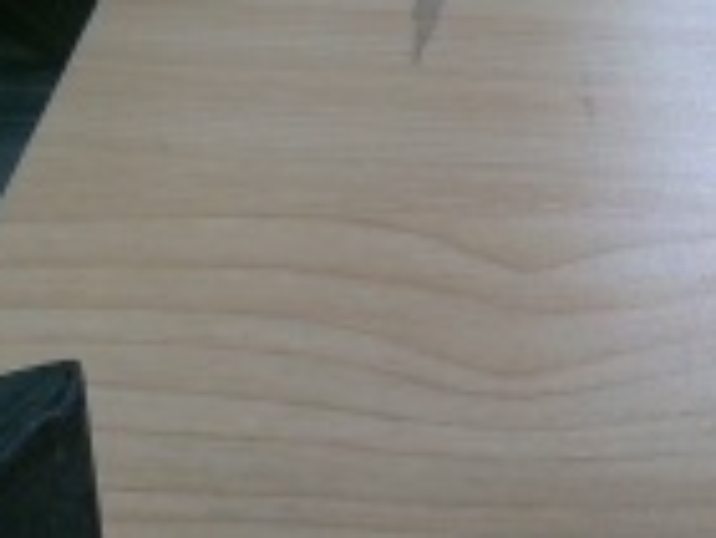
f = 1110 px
**pixel (611, 510) or pixel (27, 484) nearer to camera**
Pixel (27, 484), by the look of it.

**camera to pixel (677, 17) distance pls
Answer in cm.**
It's about 24.9 centimeters away.

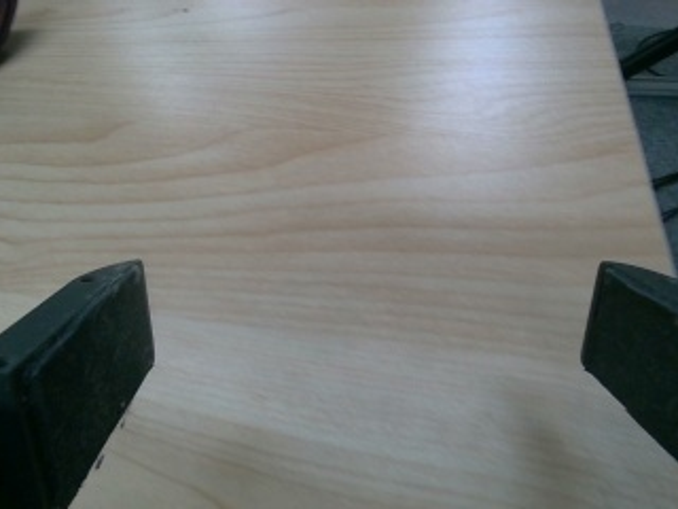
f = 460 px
**pixel (352, 416) or pixel (543, 185) nearer to camera**
Pixel (352, 416), by the look of it.

**camera to pixel (276, 361) distance pls
Answer in cm.**
It's about 12.6 centimeters away.

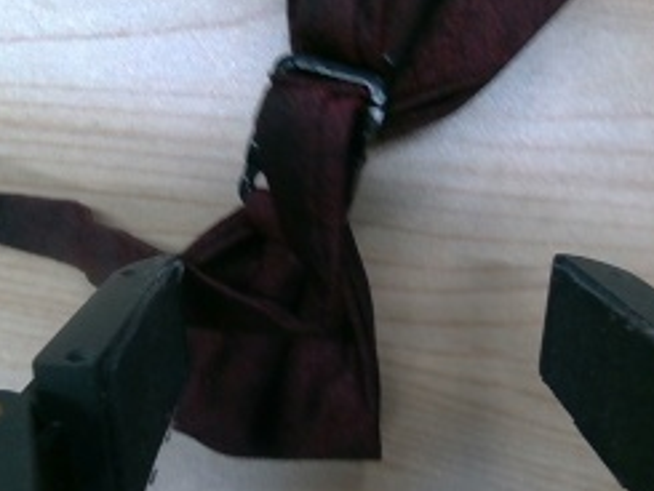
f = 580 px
**pixel (503, 414) or pixel (577, 305) nearer to camera**
Pixel (577, 305), by the look of it.

**camera to pixel (585, 460) distance pls
Answer in cm.**
It's about 12.4 centimeters away.

